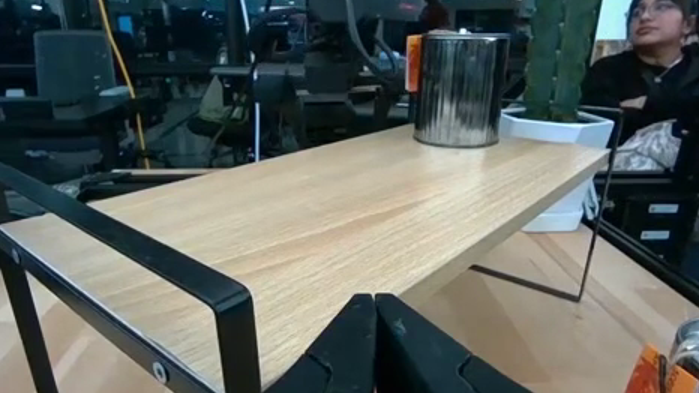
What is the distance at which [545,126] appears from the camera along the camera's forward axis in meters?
0.56

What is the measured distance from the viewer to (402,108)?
0.57 metres

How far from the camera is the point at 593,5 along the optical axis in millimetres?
556

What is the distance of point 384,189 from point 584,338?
0.806 feet

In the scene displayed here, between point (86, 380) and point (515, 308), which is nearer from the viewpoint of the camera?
point (86, 380)

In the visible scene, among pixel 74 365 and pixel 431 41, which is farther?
pixel 431 41

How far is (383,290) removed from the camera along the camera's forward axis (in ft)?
0.59

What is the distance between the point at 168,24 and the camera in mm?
2581

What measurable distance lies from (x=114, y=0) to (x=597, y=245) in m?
2.69

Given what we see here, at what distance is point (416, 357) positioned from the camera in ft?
0.24

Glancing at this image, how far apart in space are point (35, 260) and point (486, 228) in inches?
7.94

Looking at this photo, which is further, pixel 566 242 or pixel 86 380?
pixel 566 242

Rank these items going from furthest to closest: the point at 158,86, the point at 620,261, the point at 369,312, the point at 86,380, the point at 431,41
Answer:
the point at 158,86, the point at 620,261, the point at 431,41, the point at 86,380, the point at 369,312

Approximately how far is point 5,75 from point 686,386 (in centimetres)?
297.0

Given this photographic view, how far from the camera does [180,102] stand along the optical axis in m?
2.43

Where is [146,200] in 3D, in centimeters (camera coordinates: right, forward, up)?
(-11.4, 26.8, -0.2)

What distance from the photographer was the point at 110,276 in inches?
7.09

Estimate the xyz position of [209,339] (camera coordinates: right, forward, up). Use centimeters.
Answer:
(-4.3, 14.3, -4.4)

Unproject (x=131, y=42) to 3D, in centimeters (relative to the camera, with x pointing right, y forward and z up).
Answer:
(-115.9, 256.7, 81.3)

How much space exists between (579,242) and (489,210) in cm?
41.1

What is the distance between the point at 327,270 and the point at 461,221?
8.7 centimetres

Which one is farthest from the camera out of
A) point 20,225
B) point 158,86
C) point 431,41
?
point 158,86

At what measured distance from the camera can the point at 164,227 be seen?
0.760 ft
